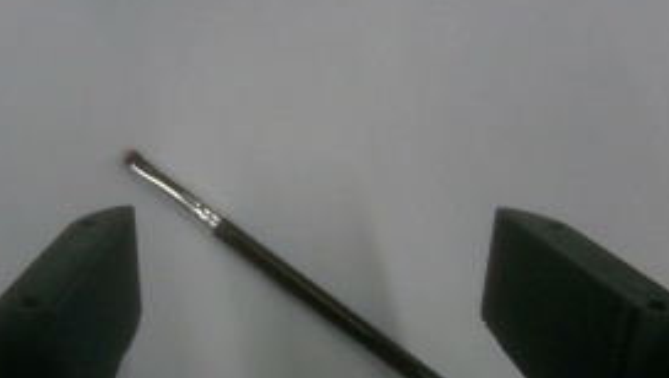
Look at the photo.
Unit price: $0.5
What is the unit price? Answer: $0.5
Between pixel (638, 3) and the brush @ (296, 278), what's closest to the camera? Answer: The brush @ (296, 278)
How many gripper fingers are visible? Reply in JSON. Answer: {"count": 2}
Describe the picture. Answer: A thin brush with a dark handle and a shiny metal ferrule lies on a plain light grey surface, with two dark gripper fingers at the sides.
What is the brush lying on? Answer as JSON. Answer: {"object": "brush", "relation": "on", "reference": "light grey surface"}
